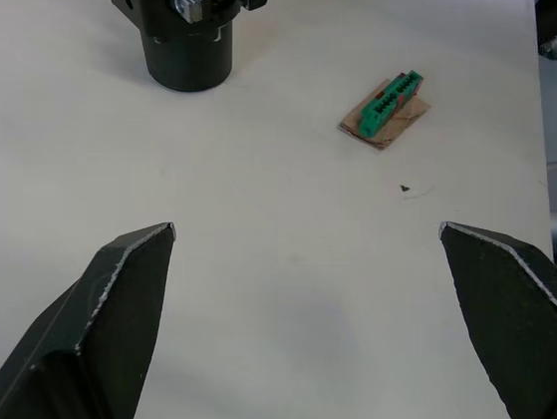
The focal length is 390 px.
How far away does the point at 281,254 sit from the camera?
0.167 metres

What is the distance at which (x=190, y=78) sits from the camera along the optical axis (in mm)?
205

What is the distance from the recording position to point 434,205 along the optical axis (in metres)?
0.192

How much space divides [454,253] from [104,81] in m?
0.194

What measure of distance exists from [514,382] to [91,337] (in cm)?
7.6

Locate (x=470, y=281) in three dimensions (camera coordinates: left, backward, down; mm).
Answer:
(-43, -88, 16)

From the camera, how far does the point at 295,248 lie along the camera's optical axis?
0.560ft

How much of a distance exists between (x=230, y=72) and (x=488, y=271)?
18.6cm

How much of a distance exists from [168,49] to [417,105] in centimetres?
14.1

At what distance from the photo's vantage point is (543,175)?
8.26 inches

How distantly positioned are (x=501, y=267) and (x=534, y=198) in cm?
15.2

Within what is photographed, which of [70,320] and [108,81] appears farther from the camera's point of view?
[108,81]

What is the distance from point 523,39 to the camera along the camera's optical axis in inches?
10.87

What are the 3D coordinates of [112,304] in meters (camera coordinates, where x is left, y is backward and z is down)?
(0.028, -0.065, 0.016)

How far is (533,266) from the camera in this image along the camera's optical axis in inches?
2.80

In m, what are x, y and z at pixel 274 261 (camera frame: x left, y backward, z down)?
(0.002, -0.164, 0.022)

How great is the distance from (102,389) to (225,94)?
0.180 m

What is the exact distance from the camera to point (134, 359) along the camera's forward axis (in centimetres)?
7.3

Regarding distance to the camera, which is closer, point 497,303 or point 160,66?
point 497,303

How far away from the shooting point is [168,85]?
0.210 m

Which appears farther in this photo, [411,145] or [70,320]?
[411,145]
